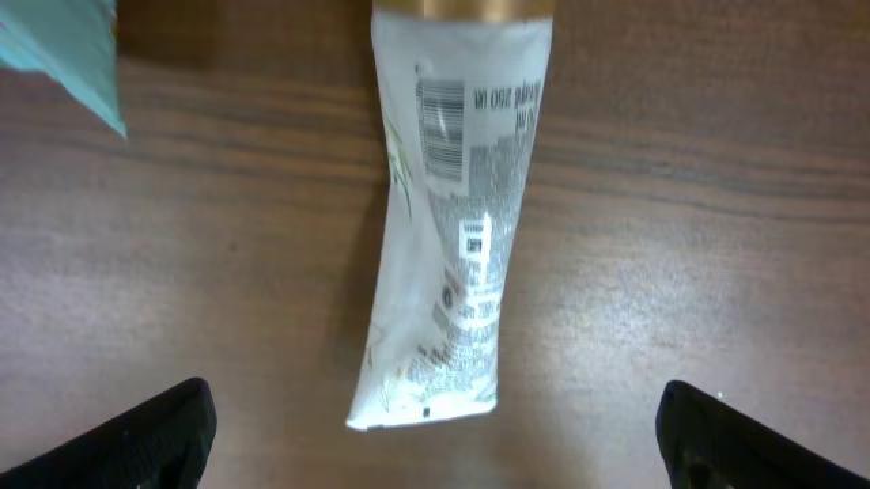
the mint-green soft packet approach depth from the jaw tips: 63 mm.
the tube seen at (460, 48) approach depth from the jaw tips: 38 mm.
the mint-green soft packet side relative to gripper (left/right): Left.
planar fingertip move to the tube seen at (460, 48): 6 mm to the right, 70 mm up.
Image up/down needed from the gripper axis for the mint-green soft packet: Up.
